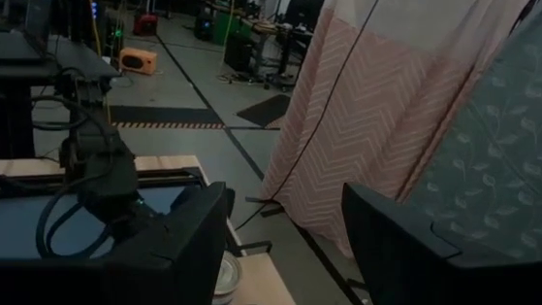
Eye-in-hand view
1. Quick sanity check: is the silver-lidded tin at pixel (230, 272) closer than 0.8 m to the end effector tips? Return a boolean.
True
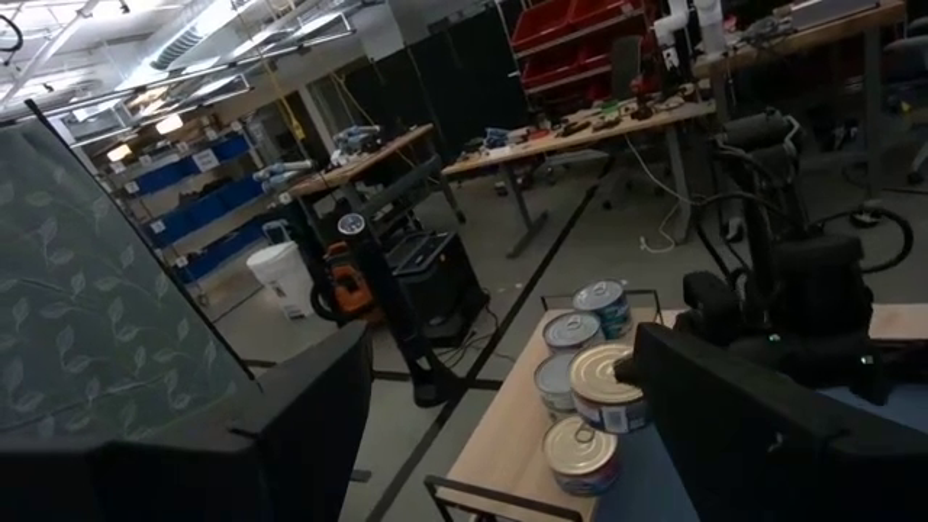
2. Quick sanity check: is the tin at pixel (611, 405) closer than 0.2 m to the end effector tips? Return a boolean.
False
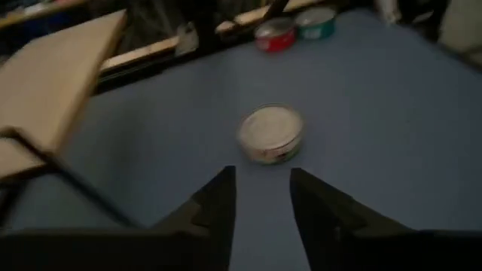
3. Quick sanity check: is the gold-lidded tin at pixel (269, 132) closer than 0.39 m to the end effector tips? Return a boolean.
True
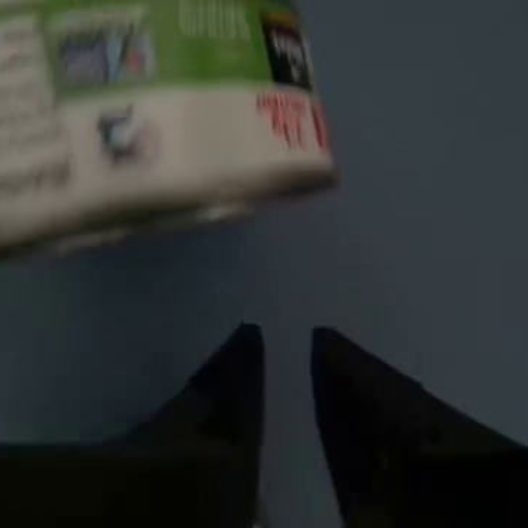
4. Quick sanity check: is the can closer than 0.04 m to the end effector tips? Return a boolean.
False
